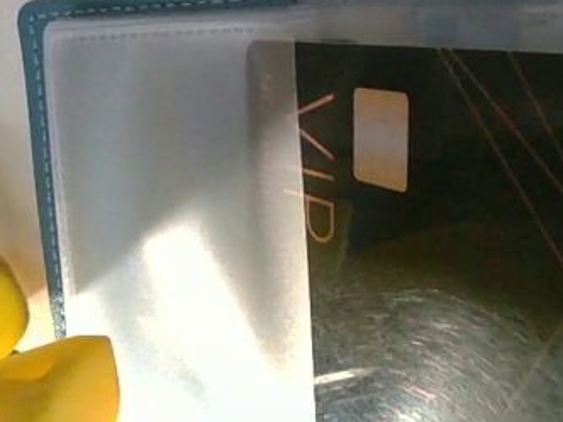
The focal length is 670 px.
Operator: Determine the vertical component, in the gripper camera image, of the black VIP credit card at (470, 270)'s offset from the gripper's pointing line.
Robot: up: 1.0in
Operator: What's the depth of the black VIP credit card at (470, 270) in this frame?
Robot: 2.9in
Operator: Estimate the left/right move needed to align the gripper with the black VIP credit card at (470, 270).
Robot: right: 0.7in
